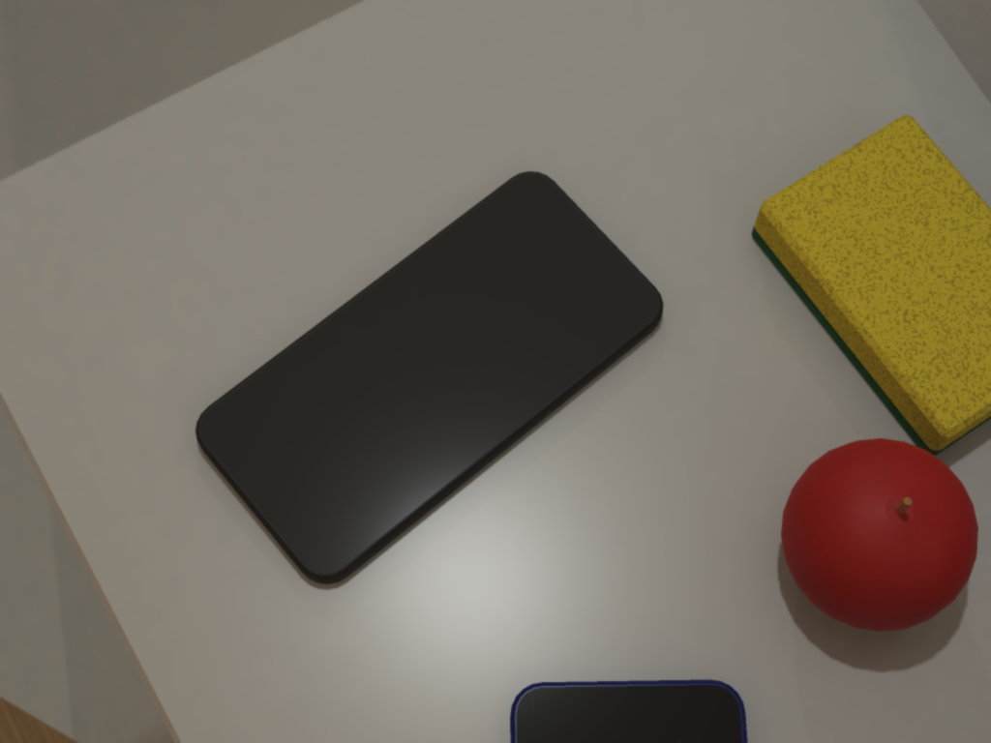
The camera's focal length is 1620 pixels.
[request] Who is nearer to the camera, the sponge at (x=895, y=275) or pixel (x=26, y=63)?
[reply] sponge at (x=895, y=275)
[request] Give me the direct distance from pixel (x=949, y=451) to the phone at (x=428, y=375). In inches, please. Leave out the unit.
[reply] 7.2
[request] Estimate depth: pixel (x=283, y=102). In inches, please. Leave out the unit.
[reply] 24.0
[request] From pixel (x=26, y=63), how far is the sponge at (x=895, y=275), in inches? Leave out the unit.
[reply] 52.1
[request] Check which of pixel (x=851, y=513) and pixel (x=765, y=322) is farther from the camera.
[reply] pixel (x=765, y=322)
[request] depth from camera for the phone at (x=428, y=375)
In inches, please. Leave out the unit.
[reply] 22.1
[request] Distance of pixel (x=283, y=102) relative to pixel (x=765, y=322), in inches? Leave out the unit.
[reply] 7.8
